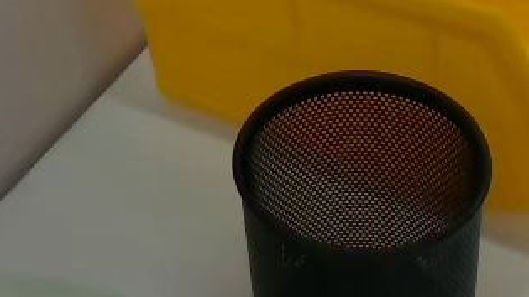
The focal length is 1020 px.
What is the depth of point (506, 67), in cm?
37.5
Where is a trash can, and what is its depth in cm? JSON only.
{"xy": [361, 168], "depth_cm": 39.2}
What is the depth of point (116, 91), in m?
0.532
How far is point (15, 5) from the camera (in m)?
0.464
